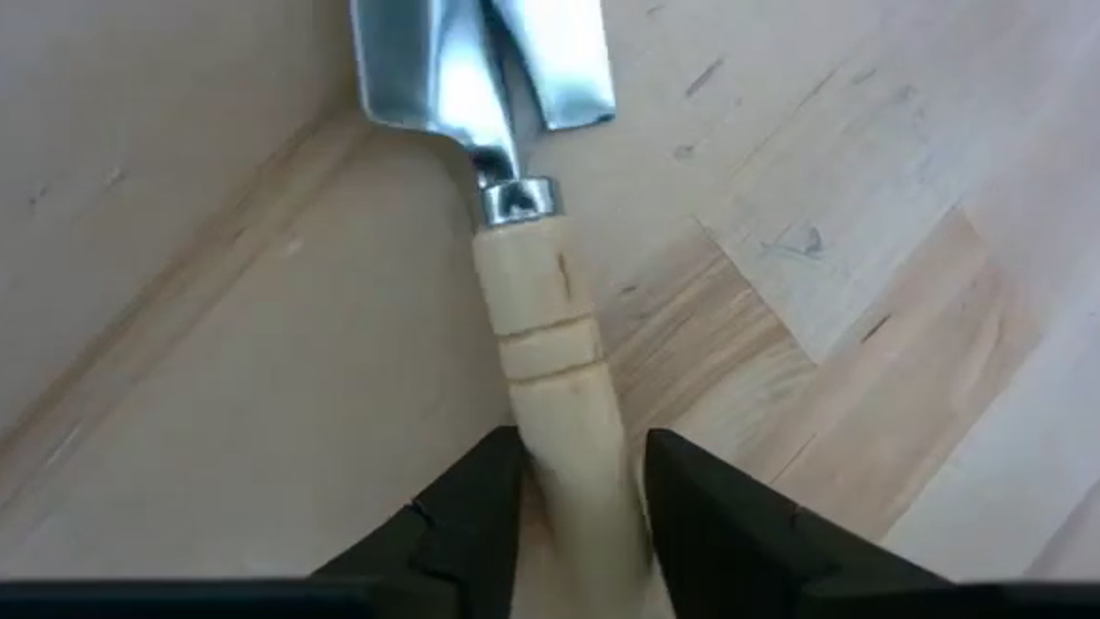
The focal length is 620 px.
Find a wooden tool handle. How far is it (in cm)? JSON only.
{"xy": [538, 301], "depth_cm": 9.1}
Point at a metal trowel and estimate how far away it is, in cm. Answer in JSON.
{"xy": [438, 46], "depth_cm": 8.9}
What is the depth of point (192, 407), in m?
0.103
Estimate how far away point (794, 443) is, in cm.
12.2
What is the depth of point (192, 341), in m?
0.103
